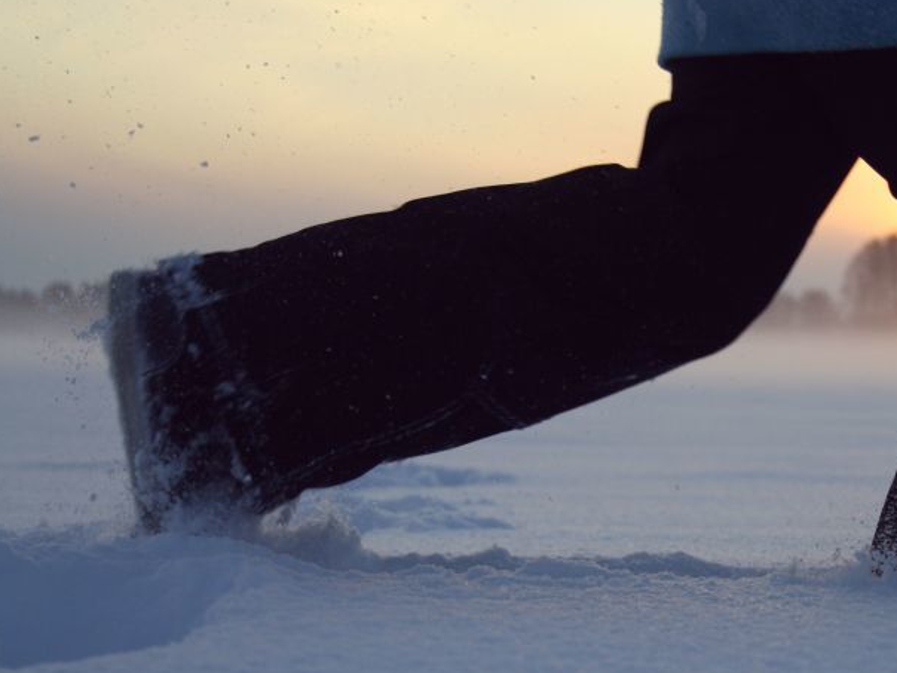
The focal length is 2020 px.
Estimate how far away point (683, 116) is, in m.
2.47
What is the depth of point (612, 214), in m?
2.36
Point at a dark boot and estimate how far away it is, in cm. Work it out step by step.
Position in the image: (175, 404)
Edges: (141, 274), (205, 523)
Apparent size = sqrt((205 - 141)^2 + (523 - 274)^2) = 257 px
Actual size: about 29.0 cm
Depth = focal length * actual size / apparent size = 2020 * 29.0 / 257 = 227.9 cm
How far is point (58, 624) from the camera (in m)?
2.01
